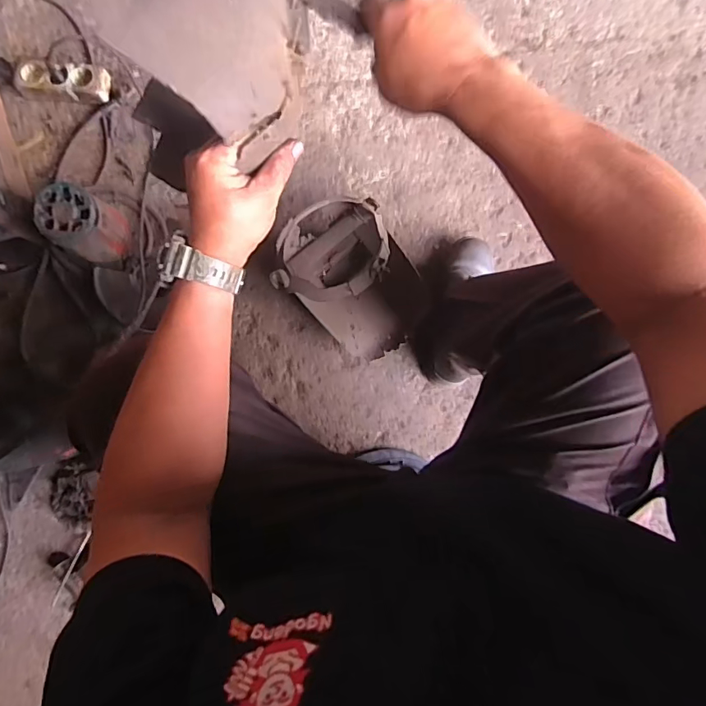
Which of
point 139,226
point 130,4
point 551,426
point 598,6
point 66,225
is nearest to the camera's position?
point 130,4

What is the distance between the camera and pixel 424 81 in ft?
1.19

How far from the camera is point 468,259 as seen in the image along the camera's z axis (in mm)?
900

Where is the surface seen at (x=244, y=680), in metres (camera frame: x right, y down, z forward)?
(-0.061, 0.184, 0.264)

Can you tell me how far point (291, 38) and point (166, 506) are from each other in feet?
1.31

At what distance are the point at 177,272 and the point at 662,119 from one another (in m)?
1.08

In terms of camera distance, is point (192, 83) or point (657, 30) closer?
point (192, 83)

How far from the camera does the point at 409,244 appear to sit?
3.058 feet

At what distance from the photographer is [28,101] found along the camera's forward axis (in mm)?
888

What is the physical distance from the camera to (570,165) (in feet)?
1.06

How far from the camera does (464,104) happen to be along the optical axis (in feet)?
1.16

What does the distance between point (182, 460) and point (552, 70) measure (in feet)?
3.48

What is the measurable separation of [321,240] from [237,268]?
1.576 feet

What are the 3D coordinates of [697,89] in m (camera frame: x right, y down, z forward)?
(0.720, -0.552, 0.979)

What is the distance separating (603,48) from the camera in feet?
3.23

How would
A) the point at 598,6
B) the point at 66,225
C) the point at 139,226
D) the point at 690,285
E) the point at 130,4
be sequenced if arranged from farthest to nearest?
the point at 598,6 → the point at 139,226 → the point at 66,225 → the point at 130,4 → the point at 690,285

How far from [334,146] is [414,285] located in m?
0.33

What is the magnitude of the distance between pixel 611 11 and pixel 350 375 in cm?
93.7

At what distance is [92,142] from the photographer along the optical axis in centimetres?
88.5

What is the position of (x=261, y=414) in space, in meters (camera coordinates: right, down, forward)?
(-0.106, 0.071, 0.543)

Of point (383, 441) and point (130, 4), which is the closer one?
point (130, 4)

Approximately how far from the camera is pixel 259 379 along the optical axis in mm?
899

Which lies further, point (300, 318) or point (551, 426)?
point (300, 318)
